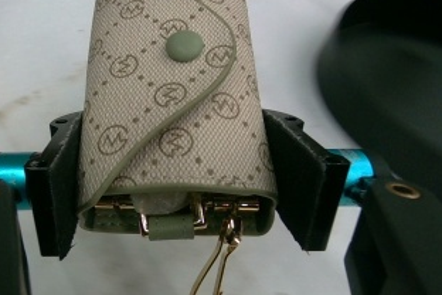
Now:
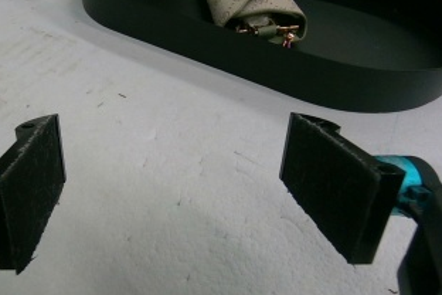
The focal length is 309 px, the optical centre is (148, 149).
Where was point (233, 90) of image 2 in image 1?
out of view
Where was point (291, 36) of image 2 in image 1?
out of view
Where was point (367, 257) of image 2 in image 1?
on the gripper
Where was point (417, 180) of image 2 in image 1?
on the gripper
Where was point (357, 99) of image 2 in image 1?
out of view
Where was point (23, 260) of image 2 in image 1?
on the gripper
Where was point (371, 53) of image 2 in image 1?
out of view
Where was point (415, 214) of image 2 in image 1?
on the gripper
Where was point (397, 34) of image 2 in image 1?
out of view
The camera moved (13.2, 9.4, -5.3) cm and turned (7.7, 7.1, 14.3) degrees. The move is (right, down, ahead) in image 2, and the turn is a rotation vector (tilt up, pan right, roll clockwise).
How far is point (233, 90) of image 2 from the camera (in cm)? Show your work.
In image 1: out of view, so can't triangulate
Depth ~ 19.1 cm
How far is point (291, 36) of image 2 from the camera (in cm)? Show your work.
In image 1: out of view, so can't triangulate
Depth ~ 21.2 cm
